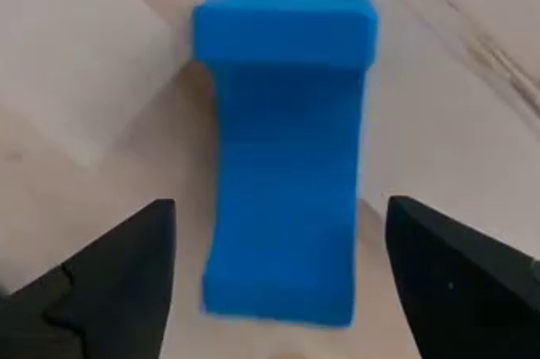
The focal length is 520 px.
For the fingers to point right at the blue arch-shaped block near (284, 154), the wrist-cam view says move up.
